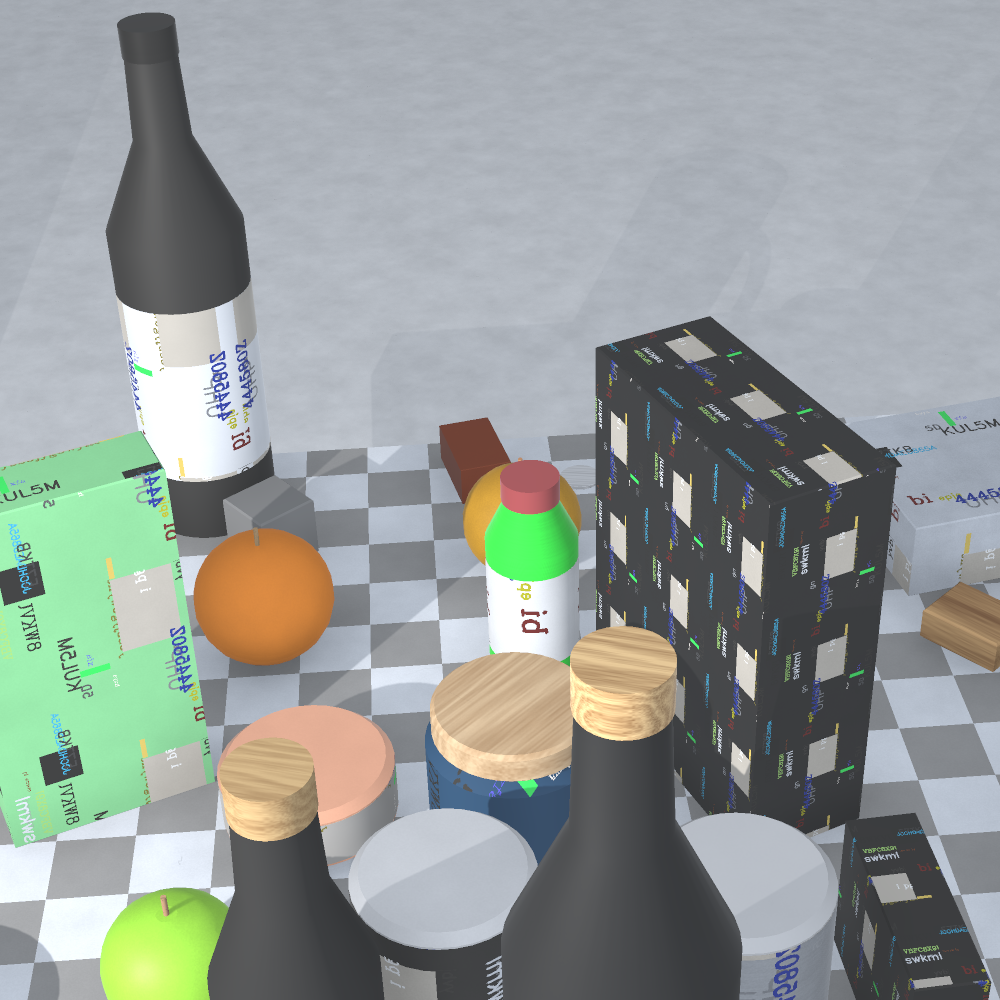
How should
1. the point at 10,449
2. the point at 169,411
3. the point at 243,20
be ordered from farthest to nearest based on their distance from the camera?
the point at 243,20
the point at 10,449
the point at 169,411

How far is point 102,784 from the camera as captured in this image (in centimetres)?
89.1

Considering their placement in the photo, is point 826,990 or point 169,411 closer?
point 826,990

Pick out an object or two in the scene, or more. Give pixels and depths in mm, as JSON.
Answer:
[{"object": "coin", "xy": [580, 476], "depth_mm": 1136}, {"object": "block", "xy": [470, 452], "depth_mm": 1120}]

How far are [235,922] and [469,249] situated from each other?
2.408 m

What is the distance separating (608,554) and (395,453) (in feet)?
0.936

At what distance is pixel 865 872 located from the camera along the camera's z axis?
2.494 ft

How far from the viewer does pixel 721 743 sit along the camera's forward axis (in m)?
0.855

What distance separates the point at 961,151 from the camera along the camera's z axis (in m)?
3.213

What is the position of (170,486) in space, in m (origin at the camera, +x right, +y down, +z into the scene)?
(-0.193, -0.008, 1.082)

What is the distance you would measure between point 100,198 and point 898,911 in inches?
104.55

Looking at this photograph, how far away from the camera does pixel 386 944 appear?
69.8 centimetres

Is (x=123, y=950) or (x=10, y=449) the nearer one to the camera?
(x=123, y=950)

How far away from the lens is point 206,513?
1088mm

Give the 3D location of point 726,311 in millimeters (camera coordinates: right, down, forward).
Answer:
(338, -282, 2765)

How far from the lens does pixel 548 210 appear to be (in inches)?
120.89

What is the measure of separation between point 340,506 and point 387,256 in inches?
73.73

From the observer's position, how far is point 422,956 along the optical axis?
27.27 inches
